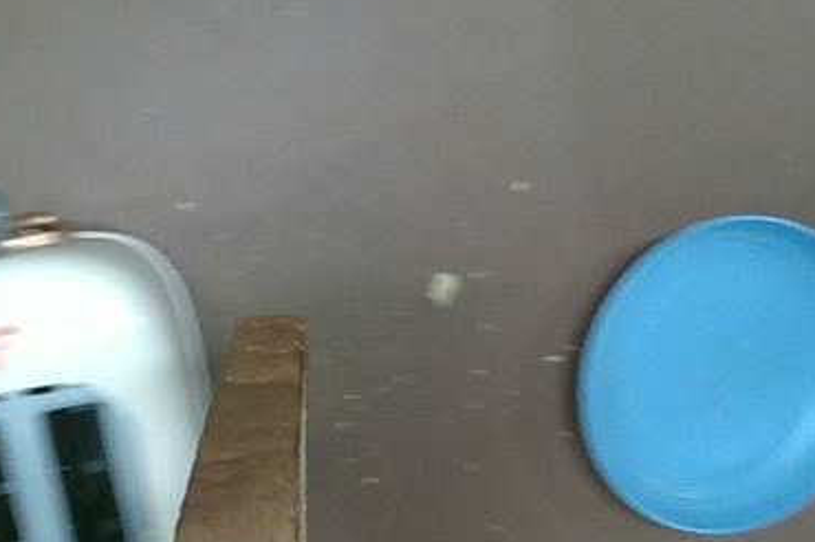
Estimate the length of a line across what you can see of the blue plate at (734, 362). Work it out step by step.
Physical size ≈ 19.8 cm
Edge pixels: (732, 217), (732, 532)
Size in pixels = 532 - 217 = 315 px
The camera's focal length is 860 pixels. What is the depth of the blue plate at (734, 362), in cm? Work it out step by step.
Depth = focal length × physical size / size in pixels = 860 × 19.8 / 315 = 54.1 cm
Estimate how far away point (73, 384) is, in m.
0.334
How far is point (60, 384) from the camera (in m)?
0.335
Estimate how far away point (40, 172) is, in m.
0.469
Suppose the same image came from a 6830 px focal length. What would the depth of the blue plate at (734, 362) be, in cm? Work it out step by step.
Depth = focal length × physical size / size in pixels = 6830 × 19.8 / 315 = 429.3 cm
